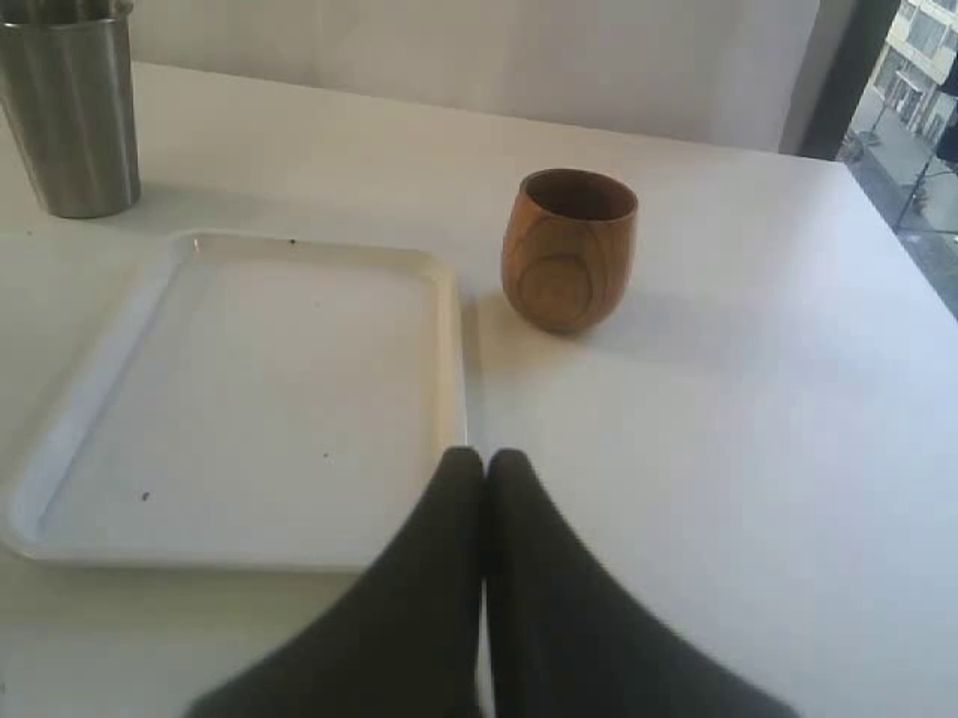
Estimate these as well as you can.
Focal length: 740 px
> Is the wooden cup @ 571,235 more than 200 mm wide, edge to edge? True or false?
False
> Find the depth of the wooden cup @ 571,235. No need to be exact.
About 39 cm.
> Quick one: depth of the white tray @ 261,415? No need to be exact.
It's roughly 35 cm from the lens.
